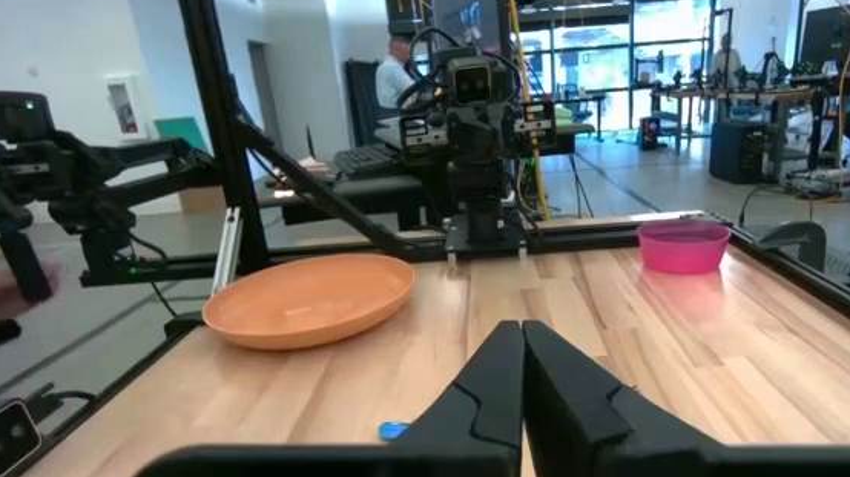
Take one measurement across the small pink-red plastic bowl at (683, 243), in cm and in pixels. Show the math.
Physical size ~ 10.6 cm
Opposite edges: (640, 246), (726, 246)
Apparent size = 726 - 640 = 86 px
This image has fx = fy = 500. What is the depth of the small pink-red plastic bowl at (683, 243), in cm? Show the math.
Depth = focal length * physical size / apparent size = 500 * 10.6 / 86 = 61.6 cm
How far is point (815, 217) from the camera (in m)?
3.598
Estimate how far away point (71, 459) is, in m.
0.381
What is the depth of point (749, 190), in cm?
425.4
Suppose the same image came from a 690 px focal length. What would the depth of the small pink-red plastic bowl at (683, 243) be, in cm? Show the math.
Depth = focal length * physical size / apparent size = 690 * 10.6 / 86 = 85.0 cm
